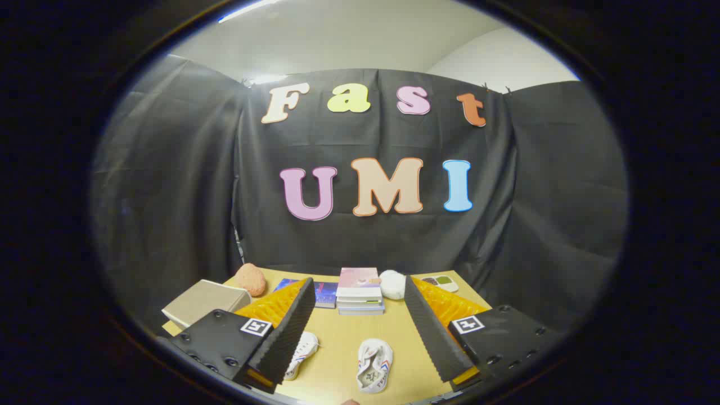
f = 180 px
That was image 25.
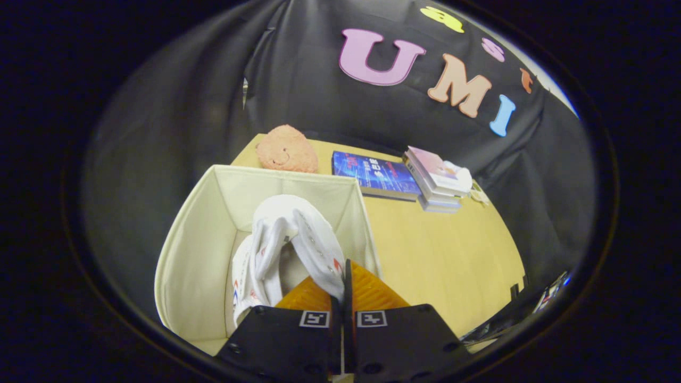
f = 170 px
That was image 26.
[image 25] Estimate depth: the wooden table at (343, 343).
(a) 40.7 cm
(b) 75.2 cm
a
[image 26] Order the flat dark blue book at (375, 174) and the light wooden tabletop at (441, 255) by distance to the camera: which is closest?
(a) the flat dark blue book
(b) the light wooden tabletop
b
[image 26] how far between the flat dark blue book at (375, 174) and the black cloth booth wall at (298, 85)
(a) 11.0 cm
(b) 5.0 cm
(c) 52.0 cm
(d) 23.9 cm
c
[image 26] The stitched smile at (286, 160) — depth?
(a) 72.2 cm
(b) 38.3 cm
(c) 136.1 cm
b
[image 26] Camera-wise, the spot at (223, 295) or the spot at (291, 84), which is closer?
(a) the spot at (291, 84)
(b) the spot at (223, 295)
b
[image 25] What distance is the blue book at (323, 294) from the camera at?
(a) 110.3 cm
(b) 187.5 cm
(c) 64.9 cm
c
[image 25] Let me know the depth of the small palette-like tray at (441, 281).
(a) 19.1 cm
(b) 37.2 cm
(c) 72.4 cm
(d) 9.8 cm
c
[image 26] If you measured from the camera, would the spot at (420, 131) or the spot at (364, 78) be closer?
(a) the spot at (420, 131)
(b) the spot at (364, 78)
b
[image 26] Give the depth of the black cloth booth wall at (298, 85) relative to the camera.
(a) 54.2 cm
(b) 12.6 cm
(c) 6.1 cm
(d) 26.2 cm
a
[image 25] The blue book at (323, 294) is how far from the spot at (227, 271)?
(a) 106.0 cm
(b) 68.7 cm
b
